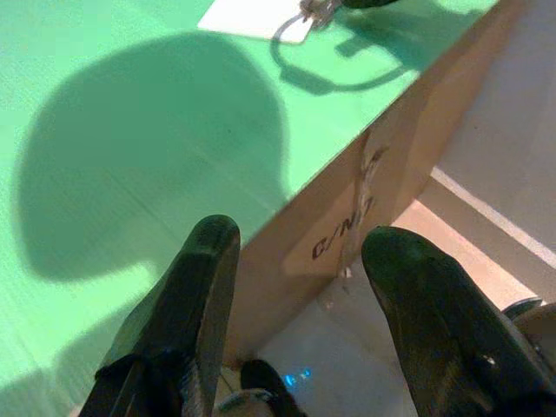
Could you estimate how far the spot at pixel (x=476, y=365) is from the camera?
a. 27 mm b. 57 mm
b
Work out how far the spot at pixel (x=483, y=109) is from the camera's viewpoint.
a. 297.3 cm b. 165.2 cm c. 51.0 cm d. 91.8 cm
c
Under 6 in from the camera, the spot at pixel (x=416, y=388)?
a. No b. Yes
b
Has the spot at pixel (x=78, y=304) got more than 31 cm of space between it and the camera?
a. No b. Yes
a
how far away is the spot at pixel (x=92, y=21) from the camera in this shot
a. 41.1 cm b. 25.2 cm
b
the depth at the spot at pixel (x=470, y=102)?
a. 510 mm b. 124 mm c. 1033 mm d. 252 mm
a
